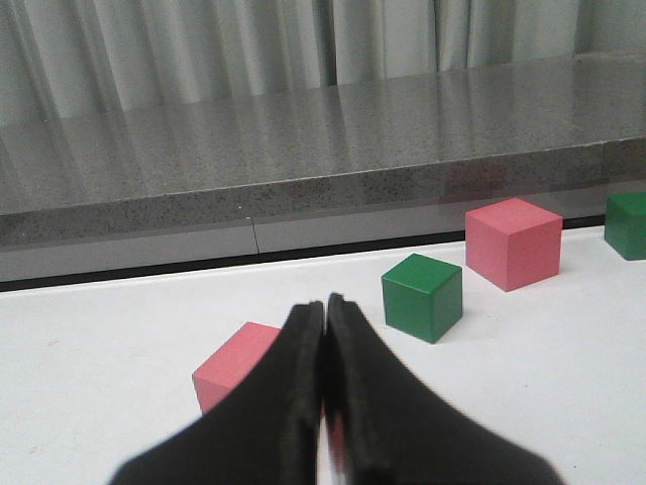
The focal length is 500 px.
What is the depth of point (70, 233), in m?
0.546
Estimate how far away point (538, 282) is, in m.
0.458
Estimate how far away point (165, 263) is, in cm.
56.7
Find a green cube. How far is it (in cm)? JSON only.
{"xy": [423, 295], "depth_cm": 38.7}
